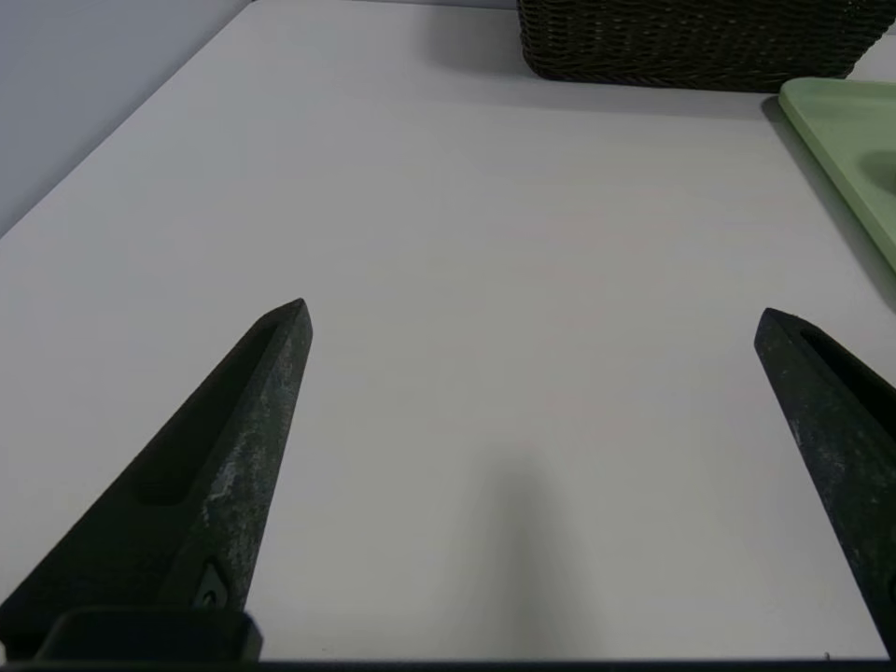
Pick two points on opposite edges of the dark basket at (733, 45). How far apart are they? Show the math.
True size ≈ 23.6 cm
Edge pixels: (523, 46), (870, 46)
Size in the image = 870 − 523 = 347 px
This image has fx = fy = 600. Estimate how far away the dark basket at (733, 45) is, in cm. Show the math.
Depth = focal length × true size ÷ size in the image = 600 × 23.6 ÷ 347 = 40.8 cm
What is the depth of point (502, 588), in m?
0.17
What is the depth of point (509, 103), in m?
0.41
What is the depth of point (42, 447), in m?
0.20
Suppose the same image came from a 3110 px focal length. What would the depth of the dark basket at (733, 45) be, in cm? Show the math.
Depth = focal length × true size ÷ size in the image = 3110 × 23.6 ÷ 347 = 211.5 cm
